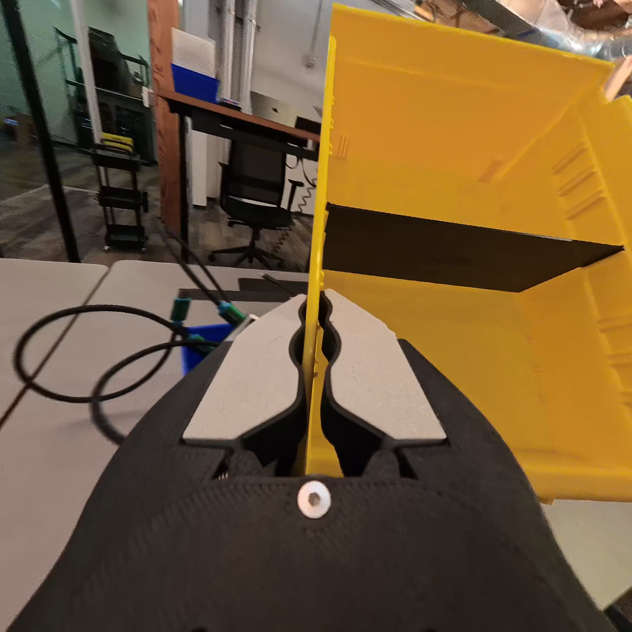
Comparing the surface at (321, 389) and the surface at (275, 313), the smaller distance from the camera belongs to the surface at (275, 313).
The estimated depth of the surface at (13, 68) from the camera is 3424 mm.
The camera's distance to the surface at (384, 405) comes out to 71 mm.
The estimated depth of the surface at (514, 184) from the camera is 251 mm.
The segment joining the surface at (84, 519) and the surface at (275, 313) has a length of 75 mm.
